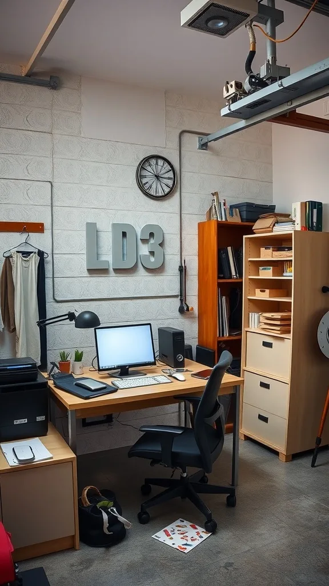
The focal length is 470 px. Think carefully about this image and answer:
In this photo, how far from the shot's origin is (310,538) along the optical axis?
2.65 metres

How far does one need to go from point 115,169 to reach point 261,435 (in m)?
2.57

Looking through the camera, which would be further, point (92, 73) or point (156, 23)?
point (92, 73)

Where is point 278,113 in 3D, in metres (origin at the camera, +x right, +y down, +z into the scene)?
(0.69, -1.09, 2.83)

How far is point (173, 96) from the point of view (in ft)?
13.6

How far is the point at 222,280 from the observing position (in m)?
4.17

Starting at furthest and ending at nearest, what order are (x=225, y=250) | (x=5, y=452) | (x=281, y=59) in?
1. (x=225, y=250)
2. (x=281, y=59)
3. (x=5, y=452)

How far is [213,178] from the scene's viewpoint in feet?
14.4

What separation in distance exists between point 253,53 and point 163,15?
0.76 metres

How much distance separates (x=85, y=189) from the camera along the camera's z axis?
381cm

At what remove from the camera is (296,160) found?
439 cm

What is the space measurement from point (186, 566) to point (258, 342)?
2004mm

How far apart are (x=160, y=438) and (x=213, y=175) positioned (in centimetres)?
257

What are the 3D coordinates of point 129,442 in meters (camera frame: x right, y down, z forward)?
(-0.30, 1.30, 4.06)

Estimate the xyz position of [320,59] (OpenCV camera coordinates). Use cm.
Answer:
(119, -178, 354)

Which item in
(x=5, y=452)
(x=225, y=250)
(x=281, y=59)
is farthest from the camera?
(x=225, y=250)

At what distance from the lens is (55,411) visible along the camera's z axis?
369 centimetres

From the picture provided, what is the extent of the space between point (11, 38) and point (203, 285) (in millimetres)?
2427

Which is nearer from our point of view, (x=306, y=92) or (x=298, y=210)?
(x=306, y=92)

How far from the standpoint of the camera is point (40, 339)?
3.59m

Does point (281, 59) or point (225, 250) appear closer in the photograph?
point (281, 59)

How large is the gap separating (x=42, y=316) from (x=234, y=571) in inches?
85.3

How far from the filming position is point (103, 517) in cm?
256
